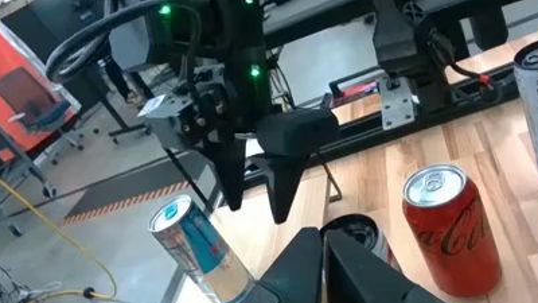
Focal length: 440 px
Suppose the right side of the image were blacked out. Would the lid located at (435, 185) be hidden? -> yes
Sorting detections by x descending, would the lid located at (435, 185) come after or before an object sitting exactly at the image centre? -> before
